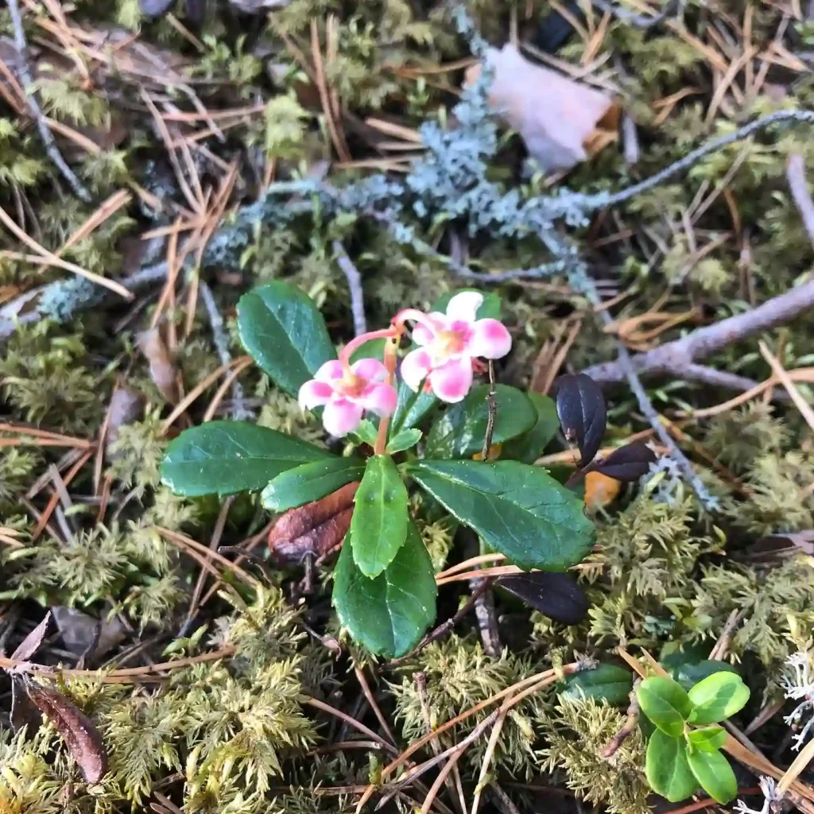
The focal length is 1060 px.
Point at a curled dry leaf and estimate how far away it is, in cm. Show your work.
Pixel: (549, 110)
Edge pixels: (474, 66), (605, 145)
Apparent span = sqrt((605 - 474)**2 + (145 - 66)**2) = 153 px
Actual span ~ 4.5 cm
Distance from the camera = focal length * actual span / apparent span = 1060 * 4.5 / 153 = 31.2 cm
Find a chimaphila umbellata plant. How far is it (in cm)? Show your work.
Pixel: (393, 451)
Edge pixels: (242, 340), (587, 545)
Apparent span = sqrt((587 - 242)**2 + (545 - 340)**2) = 401 px
Actual span ~ 8.9 cm
Distance from the camera = focal length * actual span / apparent span = 1060 * 8.9 / 401 = 23.5 cm
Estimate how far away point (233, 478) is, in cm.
23.8
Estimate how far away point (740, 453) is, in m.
0.28
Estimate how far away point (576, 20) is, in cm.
32.9
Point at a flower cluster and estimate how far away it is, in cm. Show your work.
Pixel: (417, 368)
Edge pixels: (304, 408), (501, 323)
Apparent span = sqrt((501 - 304)**2 + (408 - 323)**2) = 215 px
Actual span ~ 4.4 cm
Distance from the camera = focal length * actual span / apparent span = 1060 * 4.4 / 215 = 21.7 cm
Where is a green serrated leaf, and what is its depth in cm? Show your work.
Pixel: (511, 509)
Edge pixels: (410, 463), (589, 548)
Apparent span = sqrt((589 - 410)**2 + (548 - 463)**2) = 198 px
Actual span ~ 4.3 cm
Distance from the camera = focal length * actual span / apparent span = 1060 * 4.3 / 198 = 23.0 cm
